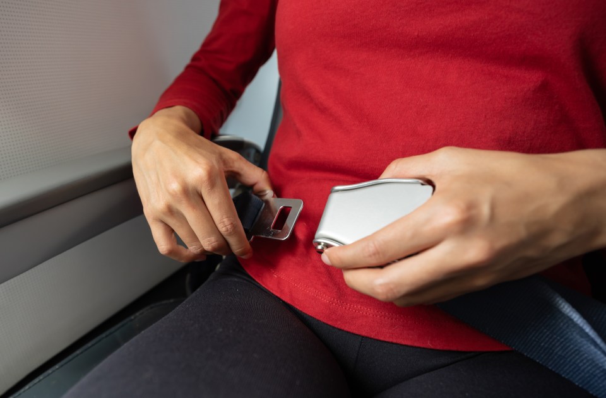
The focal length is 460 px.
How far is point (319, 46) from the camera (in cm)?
34.9
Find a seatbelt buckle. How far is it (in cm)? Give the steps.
Position in the image: (367, 209)
Edge pixels: (315, 231), (428, 182)
Span in the image = √((428 − 315)² + (231 − 182)²) = 123 px
Actual span ≈ 7.2 cm
Distance = focal length × actual span ÷ span in the image = 460 × 7.2 ÷ 123 = 26.9 cm
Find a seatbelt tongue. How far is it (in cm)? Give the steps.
Position in the image: (267, 215)
Edge pixels: (236, 210), (296, 219)
Span in the image = √((296 − 236)² + (219 − 210)²) = 61 px
Actual span ≈ 4.5 cm
Distance = focal length × actual span ÷ span in the image = 460 × 4.5 ÷ 61 = 33.9 cm
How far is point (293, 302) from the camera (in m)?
0.321
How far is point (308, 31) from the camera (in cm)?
34.9
